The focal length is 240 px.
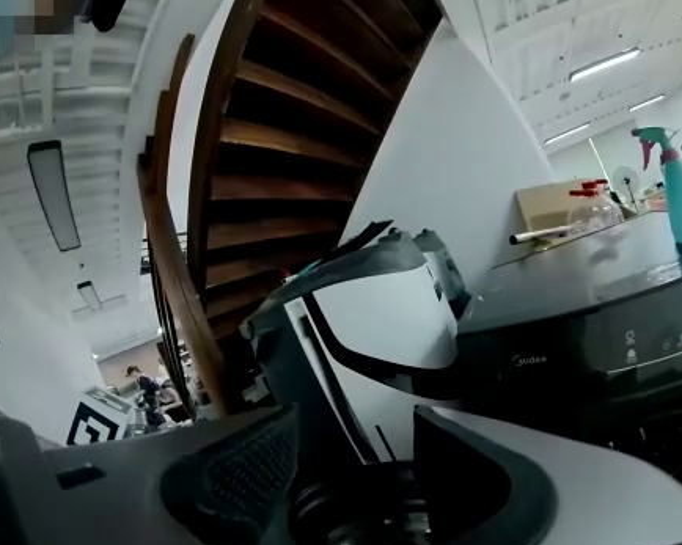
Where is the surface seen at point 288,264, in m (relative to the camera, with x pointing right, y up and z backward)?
(-0.406, 0.063, -1.808)

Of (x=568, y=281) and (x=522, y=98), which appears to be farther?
(x=522, y=98)

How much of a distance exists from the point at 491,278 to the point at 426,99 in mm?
1553

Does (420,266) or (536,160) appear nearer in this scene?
(420,266)

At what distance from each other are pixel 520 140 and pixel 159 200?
2325 millimetres

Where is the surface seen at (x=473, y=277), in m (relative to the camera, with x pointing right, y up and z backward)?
(0.932, -0.023, -1.532)

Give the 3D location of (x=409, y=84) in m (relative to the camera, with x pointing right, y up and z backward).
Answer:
(0.493, 1.415, -1.493)

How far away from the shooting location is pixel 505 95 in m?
1.226

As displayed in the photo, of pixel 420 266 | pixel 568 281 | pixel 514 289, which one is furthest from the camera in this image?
pixel 420 266

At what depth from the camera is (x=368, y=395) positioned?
1.926 feet

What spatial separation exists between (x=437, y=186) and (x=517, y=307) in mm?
1468

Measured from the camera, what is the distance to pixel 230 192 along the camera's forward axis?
111.9 cm

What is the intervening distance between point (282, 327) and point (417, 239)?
36.86 inches

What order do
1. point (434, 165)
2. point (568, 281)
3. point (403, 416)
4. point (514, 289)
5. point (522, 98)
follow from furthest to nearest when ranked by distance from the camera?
point (522, 98) → point (434, 165) → point (403, 416) → point (514, 289) → point (568, 281)

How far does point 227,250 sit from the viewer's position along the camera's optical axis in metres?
1.356

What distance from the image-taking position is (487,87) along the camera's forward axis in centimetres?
126.5

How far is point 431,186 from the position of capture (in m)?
1.588

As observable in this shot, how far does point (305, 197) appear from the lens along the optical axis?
59.75 inches

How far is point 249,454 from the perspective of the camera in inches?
2.33

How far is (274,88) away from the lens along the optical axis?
92.9cm

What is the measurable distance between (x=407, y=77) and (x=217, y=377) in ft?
7.775

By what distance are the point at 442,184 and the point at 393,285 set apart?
129.6 cm

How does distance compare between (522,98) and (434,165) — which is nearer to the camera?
(434,165)
